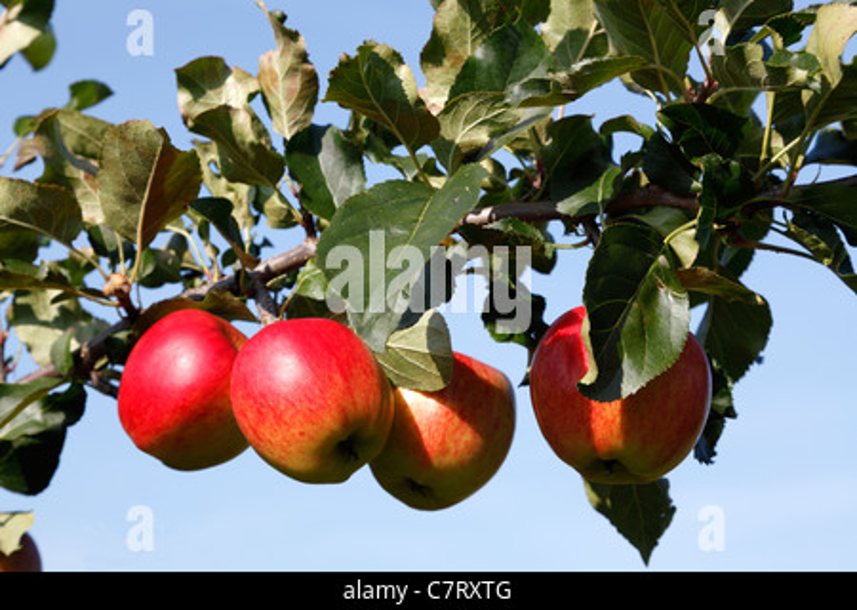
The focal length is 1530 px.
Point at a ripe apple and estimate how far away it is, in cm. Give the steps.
Pixel: (623, 422)
Edge pixels: (530, 384), (697, 435)
Size in pixels = sqrt((697 - 530)**2 + (435 - 384)**2) = 175 px
True size ~ 7.7 cm
Depth = focal length * true size / size in pixels = 1530 * 7.7 / 175 = 67.3 cm
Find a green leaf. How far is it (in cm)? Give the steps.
Pixel: (389, 246)
Edge pixels: (345, 307), (465, 166)
Size in pixels = sqrt((465 - 345)**2 + (307 - 166)**2) = 185 px
True size ~ 7.2 cm
Depth = focal length * true size / size in pixels = 1530 * 7.2 / 185 = 59.5 cm
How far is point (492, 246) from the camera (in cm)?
68.6
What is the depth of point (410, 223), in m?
0.607
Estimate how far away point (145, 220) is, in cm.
73.7
